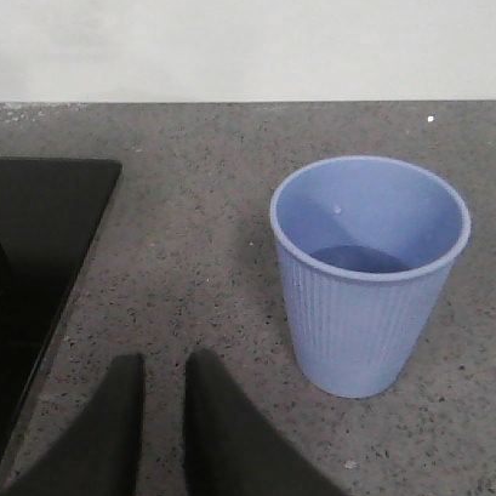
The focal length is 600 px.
Forward distance along the approach axis, fingertips to the pale blue ribbed cup?
Options: 17.7 centimetres | 8.2 centimetres | 38.3 centimetres | 3.8 centimetres
17.7 centimetres
My fingers vs the pale blue ribbed cup: how far apart, left to right?
Options: right by 9.8 centimetres | left by 9.8 centimetres
right by 9.8 centimetres
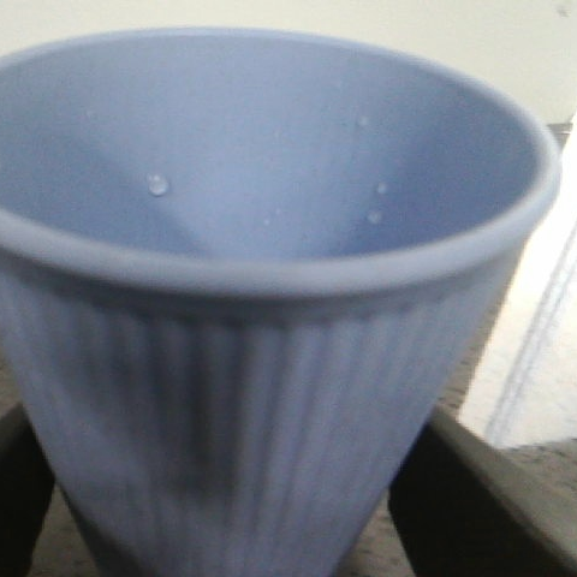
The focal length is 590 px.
Forward distance along the approach axis, fingertips to the pale blue ribbed cup?
1.0 centimetres
My fingers vs the pale blue ribbed cup: how far apart, left to right?
Right by 0.1 centimetres
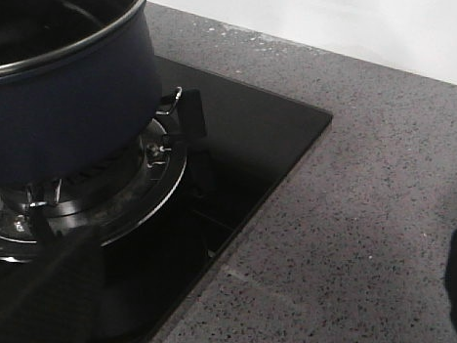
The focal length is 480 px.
Forward distance along the approach axis, fingertips to the black hob?
Options: 19.0 centimetres | 9.0 centimetres
19.0 centimetres
My fingers vs the pot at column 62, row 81: how far apart, left to right?
Options: left by 11.9 centimetres | right by 11.9 centimetres
left by 11.9 centimetres
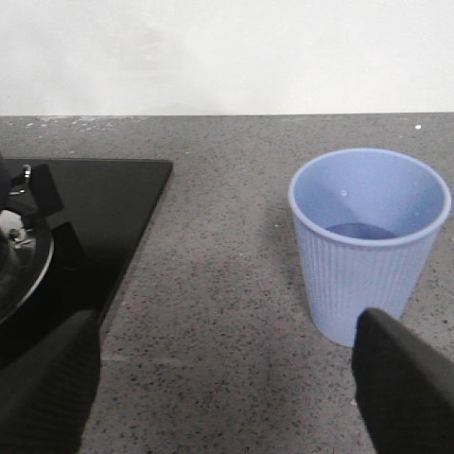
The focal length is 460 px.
Forward distance along the approach axis, fingertips to the pale blue ribbed cup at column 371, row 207?
Options: 16.9 centimetres | 27.8 centimetres
16.9 centimetres
My fingers vs the pale blue ribbed cup: how far apart, left to right?
Options: left by 8.3 centimetres | right by 8.3 centimetres
right by 8.3 centimetres
